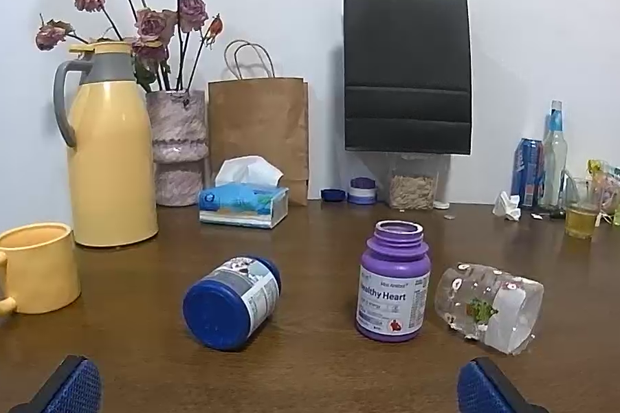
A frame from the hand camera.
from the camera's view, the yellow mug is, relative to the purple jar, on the left.
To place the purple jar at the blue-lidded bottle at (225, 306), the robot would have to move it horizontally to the left in the image.
